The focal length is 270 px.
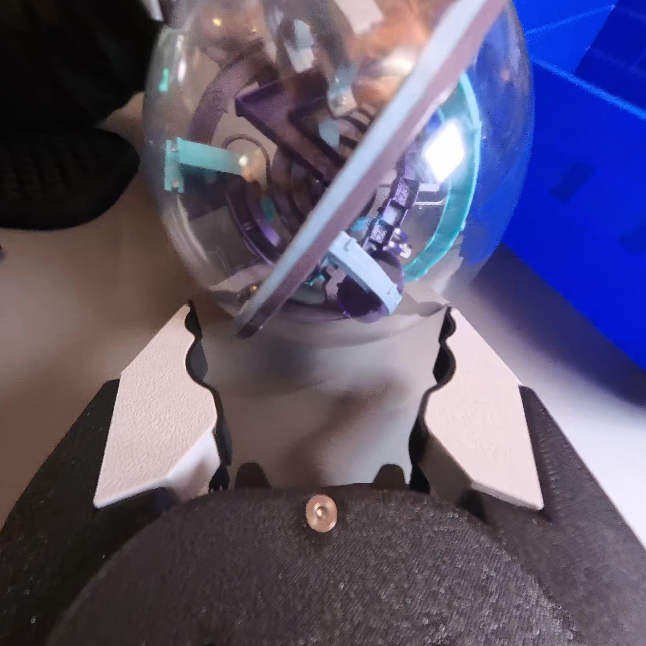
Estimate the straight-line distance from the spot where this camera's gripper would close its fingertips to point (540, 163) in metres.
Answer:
0.16

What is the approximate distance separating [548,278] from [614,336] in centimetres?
5.3

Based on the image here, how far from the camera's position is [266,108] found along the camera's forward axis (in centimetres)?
7.2

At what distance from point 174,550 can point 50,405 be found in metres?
0.19

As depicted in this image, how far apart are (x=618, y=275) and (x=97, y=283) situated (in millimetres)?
350

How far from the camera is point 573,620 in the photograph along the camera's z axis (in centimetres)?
4.1

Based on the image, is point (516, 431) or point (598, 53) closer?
point (516, 431)

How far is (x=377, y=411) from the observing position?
0.16 metres

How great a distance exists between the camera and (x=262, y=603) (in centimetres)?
4.0

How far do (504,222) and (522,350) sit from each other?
0.12 m

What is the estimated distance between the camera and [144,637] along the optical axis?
1.45 inches

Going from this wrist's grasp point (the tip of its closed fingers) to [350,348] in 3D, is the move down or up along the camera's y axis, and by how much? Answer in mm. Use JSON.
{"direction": "down", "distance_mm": 32}

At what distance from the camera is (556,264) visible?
18.8 centimetres

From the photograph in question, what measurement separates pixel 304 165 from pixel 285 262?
0.090 ft

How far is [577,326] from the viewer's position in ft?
0.61

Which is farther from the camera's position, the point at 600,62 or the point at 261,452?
the point at 600,62

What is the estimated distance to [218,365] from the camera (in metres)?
0.18

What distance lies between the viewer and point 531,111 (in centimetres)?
8.9

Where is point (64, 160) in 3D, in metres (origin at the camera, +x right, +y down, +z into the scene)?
(-0.235, -0.147, 0.246)

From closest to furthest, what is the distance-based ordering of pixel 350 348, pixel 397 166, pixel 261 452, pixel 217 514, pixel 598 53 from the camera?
pixel 217 514 → pixel 397 166 → pixel 261 452 → pixel 350 348 → pixel 598 53

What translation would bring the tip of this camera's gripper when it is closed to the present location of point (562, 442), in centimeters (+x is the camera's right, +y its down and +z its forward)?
(5.8, 4.4, -8.7)

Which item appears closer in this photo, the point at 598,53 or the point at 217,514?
the point at 217,514

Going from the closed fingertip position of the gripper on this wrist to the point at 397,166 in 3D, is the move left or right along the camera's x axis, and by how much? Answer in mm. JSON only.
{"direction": "right", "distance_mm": 20}

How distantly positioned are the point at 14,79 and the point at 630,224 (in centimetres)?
46.8

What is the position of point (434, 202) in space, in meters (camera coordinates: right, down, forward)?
(0.034, -0.036, 0.082)

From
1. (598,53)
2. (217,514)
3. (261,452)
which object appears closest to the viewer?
(217,514)

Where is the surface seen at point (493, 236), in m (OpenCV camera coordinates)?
(0.064, -0.032, 0.101)
